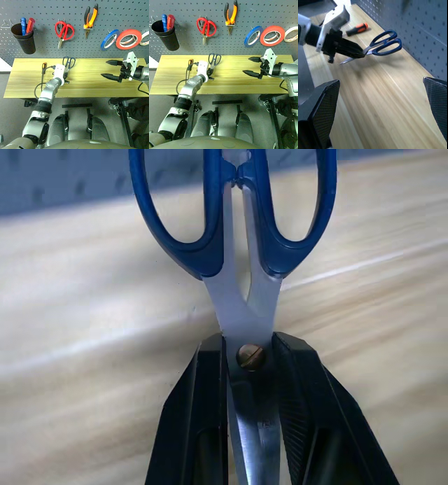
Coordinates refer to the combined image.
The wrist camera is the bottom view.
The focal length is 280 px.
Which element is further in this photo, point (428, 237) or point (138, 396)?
point (428, 237)

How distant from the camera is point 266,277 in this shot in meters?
0.092

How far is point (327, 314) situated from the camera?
15.7 cm

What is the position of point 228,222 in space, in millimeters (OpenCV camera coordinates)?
(2, -32, 91)

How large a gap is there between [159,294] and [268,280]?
0.249 feet

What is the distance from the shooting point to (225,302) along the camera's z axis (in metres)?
0.091

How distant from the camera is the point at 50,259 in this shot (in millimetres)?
150

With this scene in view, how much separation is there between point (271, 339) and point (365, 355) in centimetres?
8.3

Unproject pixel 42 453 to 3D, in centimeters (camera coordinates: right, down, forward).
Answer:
(-7.5, 5.6, 11.3)

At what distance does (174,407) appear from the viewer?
0.218 feet

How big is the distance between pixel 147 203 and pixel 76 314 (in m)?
0.080

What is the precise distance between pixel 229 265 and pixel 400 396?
117 mm

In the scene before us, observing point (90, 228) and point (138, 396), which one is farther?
point (90, 228)

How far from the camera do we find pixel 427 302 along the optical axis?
16.7cm

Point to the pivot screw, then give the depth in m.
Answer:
(250, 357), 0.092 m

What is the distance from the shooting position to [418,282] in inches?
6.81

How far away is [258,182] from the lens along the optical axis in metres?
0.089

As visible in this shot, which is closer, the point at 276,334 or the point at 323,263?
the point at 276,334
